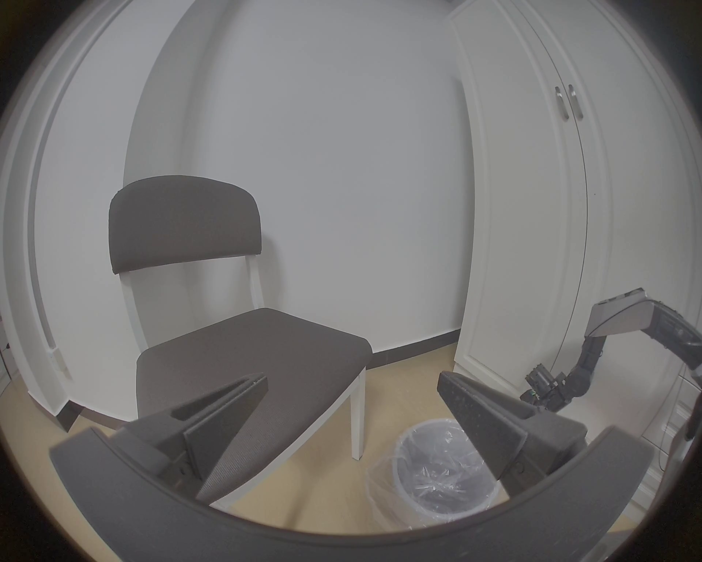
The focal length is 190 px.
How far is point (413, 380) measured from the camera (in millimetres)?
796

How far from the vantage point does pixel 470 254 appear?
0.926 metres

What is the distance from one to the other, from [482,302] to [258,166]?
0.939 metres

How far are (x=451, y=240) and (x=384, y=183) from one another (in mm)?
444

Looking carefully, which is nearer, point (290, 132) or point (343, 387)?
point (343, 387)

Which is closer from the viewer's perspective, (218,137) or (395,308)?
(218,137)

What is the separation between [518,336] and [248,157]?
3.546 feet

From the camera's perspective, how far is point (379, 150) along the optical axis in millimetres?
652

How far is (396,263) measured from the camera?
79.6cm

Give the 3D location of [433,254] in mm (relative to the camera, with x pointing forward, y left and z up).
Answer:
(846, -387, 134)

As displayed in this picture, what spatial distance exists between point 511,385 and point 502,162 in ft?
2.527

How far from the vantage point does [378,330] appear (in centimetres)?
85.3

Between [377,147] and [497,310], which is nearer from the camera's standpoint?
[497,310]

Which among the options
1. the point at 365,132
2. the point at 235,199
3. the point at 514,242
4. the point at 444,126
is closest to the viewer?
the point at 235,199

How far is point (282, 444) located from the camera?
0.160 metres

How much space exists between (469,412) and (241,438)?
0.224 m

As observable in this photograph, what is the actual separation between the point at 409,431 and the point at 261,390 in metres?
0.398

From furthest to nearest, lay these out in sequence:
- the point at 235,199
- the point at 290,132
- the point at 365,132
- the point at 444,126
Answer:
the point at 444,126 → the point at 365,132 → the point at 290,132 → the point at 235,199

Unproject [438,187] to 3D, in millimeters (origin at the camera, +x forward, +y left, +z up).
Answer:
(768, -399, 437)

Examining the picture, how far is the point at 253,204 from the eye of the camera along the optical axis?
0.481m

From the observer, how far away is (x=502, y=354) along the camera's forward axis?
53.6 centimetres

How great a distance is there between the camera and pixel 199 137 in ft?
1.449

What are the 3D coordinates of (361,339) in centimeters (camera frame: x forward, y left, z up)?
(37.0, -1.9, -11.4)
